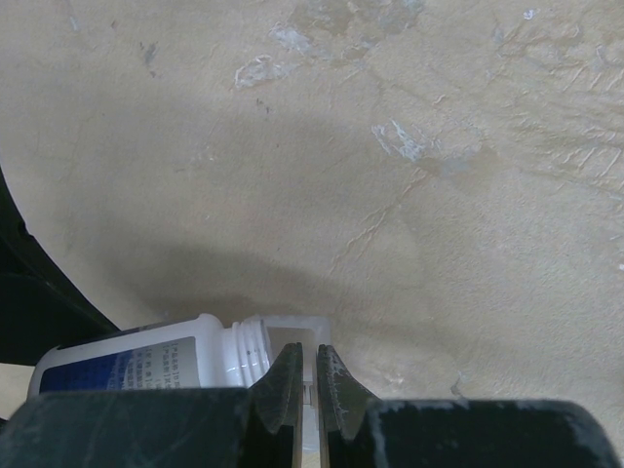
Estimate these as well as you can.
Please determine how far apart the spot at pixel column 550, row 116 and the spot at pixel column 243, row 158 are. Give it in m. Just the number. 0.138
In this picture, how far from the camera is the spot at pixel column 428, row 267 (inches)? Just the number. 7.4
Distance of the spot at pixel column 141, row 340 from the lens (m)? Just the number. 0.159
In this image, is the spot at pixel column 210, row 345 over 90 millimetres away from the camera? Yes
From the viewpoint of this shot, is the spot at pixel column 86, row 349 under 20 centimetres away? Yes
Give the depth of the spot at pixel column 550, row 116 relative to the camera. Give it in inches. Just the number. 6.7
